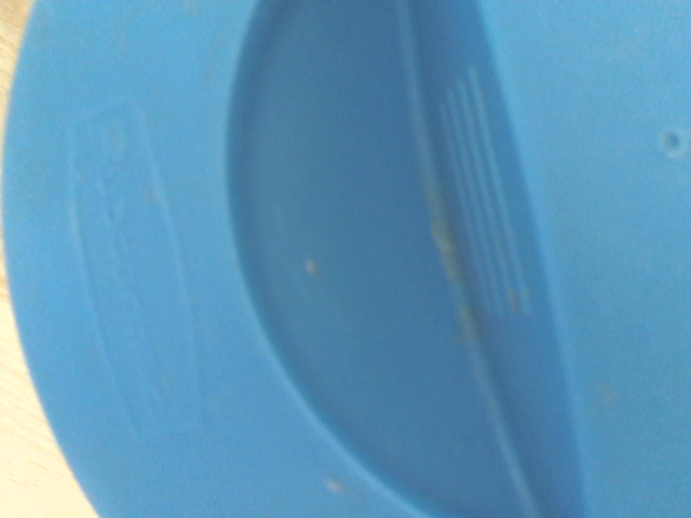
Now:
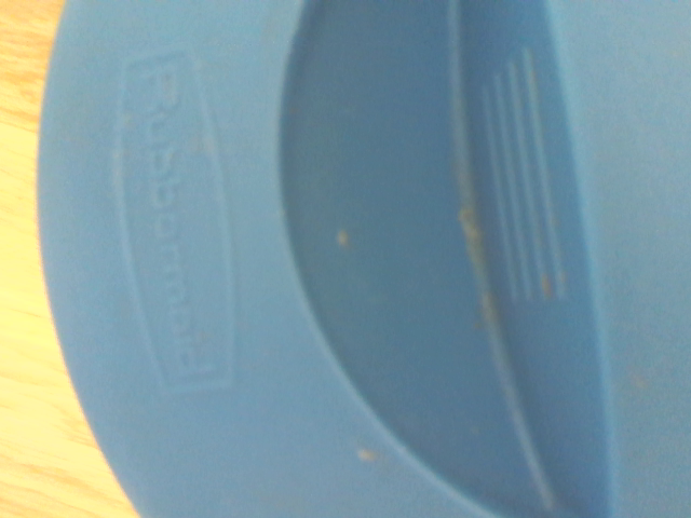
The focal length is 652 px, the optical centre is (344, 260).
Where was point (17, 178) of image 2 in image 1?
out of view
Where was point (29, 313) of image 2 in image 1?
out of view
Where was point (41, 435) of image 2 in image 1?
out of view
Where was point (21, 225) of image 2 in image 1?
out of view
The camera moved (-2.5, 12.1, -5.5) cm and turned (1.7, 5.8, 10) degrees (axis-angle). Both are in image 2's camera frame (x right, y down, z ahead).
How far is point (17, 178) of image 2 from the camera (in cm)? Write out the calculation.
Match in image 1: out of view, so can't triangulate
Depth ~ 33.0 cm
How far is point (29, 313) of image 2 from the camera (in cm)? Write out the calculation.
Match in image 1: out of view, so can't triangulate
Depth ~ 32.3 cm
